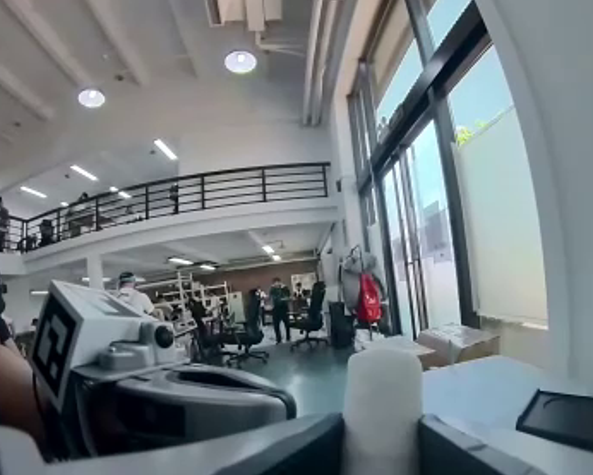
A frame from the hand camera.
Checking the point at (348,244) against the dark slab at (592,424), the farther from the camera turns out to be the point at (348,244).
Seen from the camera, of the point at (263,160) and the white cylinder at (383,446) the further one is the point at (263,160).
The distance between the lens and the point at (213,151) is 17.7 ft.
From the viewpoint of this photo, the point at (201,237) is 17.6 ft away.
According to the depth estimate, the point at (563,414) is 0.7 ft from the camera.
